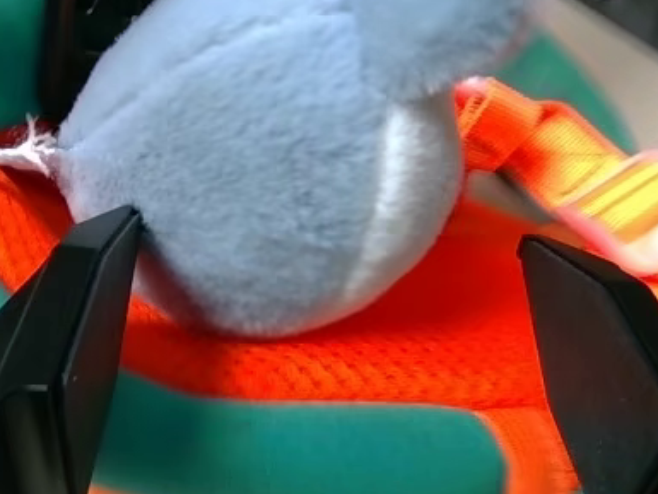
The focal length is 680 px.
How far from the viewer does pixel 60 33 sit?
153 mm

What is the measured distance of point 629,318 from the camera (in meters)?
0.096

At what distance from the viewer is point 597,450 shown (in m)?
0.102

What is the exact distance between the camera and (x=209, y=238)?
0.417 ft

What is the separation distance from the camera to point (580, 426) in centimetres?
10.8
